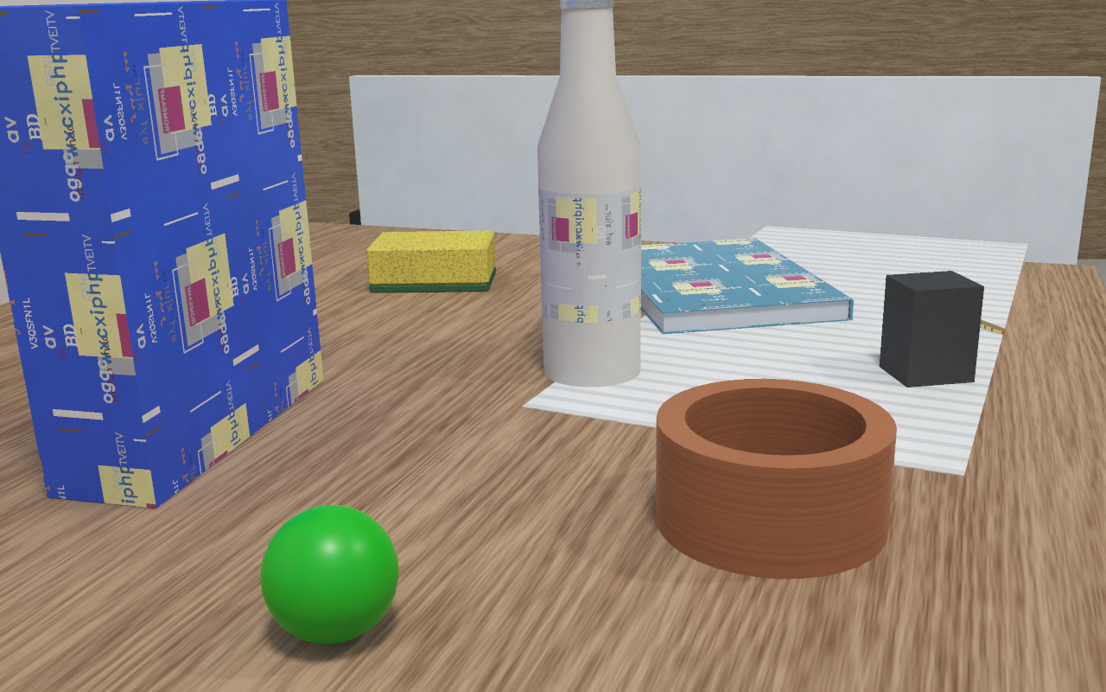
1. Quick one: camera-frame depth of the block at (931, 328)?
0.612 m
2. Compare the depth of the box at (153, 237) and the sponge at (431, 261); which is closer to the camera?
The box
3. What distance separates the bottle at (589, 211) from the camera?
0.602 m
